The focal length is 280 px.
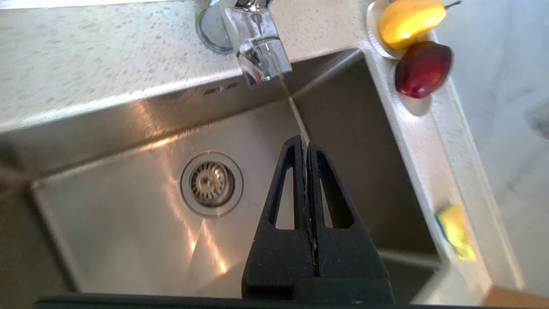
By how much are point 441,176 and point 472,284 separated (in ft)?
0.661

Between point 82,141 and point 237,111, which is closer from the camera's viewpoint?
point 82,141

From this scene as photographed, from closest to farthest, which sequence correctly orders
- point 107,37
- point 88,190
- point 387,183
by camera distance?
point 107,37 < point 88,190 < point 387,183

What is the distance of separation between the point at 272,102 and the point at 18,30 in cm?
43.2

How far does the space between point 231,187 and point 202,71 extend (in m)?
0.276

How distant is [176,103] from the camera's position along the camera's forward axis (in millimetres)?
333

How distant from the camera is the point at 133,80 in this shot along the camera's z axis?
263 millimetres

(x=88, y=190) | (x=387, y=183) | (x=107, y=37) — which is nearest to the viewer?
(x=107, y=37)

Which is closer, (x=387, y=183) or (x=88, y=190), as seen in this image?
(x=88, y=190)

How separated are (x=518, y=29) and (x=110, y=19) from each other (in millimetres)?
523

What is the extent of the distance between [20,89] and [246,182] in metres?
0.375

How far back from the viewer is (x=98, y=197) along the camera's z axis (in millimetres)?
416

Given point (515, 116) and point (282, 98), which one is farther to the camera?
point (282, 98)

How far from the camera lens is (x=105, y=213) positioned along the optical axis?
1.373 ft

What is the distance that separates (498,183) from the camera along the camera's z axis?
48.3cm

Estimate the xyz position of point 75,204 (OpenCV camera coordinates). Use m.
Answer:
(-0.290, 0.068, 0.399)

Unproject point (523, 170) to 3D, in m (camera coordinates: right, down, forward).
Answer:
(0.405, 0.019, 0.449)

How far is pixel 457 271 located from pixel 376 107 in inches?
12.58

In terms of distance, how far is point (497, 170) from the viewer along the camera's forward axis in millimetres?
477

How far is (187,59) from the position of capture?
294 millimetres

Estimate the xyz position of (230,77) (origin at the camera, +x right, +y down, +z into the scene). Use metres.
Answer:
(-0.052, -0.096, 0.329)

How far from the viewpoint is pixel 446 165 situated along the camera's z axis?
52.1 cm

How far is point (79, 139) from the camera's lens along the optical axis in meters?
0.304
